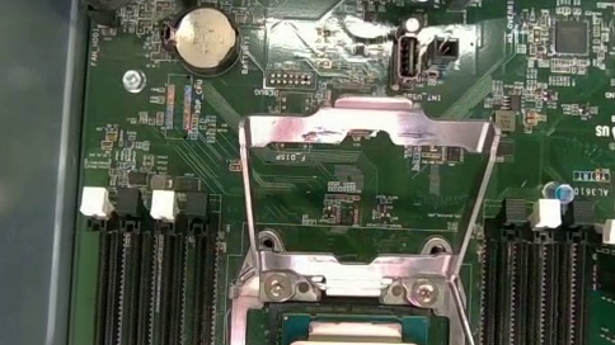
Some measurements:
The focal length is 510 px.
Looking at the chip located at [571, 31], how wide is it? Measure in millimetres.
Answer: Roughly 11 mm.
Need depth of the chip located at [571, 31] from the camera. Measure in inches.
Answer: About 6.7 in from the camera.
